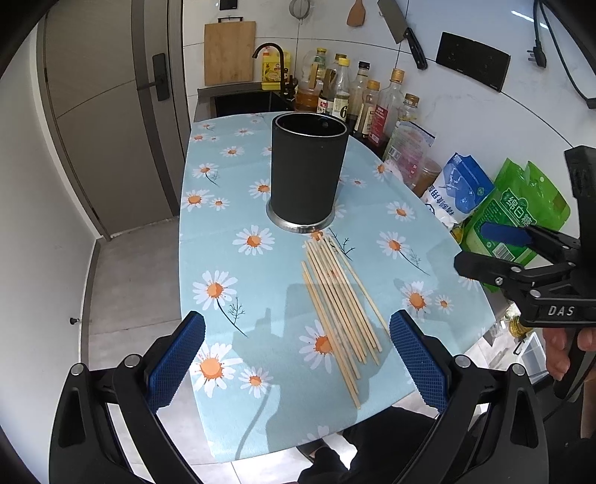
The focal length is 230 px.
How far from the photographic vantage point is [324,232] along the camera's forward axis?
0.38 meters

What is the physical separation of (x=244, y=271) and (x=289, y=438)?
0.23 meters

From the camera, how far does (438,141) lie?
415 mm

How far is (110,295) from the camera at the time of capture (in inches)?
44.01

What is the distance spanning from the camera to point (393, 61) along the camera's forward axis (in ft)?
1.41

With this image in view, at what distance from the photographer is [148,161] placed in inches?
44.42

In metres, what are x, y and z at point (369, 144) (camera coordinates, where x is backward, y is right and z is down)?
(-0.572, 0.194, -0.290)

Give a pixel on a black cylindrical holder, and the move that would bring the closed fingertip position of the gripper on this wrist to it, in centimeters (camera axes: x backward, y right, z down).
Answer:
(307, 175), offset (-16.7, 1.1, -13.4)

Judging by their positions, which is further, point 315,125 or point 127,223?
point 127,223

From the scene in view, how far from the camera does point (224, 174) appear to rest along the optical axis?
46.2 cm

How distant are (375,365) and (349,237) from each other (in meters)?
0.21

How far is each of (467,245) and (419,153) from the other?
20.7 centimetres

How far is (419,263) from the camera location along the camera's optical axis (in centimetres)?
35.3

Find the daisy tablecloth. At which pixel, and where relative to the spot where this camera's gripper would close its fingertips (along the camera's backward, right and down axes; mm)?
(238,283), offset (-173, -82, 12)

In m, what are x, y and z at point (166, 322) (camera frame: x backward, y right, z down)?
(-1.092, -0.747, 0.412)

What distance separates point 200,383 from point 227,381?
3.2 cm

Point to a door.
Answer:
[112,112]

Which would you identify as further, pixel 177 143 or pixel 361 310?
pixel 177 143

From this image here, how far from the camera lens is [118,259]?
129.3cm

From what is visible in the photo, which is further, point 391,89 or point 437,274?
point 391,89
